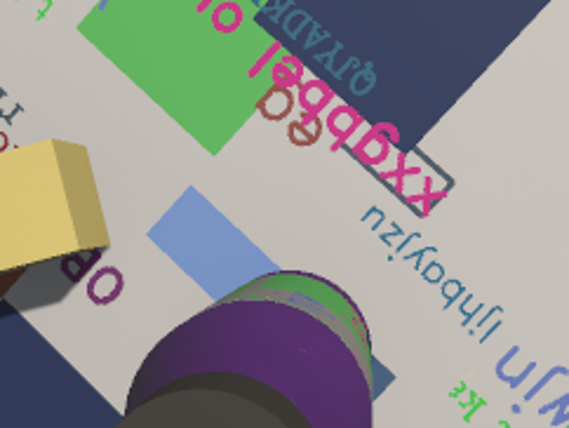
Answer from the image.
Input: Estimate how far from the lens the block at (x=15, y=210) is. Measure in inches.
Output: 9.0
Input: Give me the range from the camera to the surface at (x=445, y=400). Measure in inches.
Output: 9.7
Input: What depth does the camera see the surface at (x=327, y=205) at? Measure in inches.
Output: 9.8
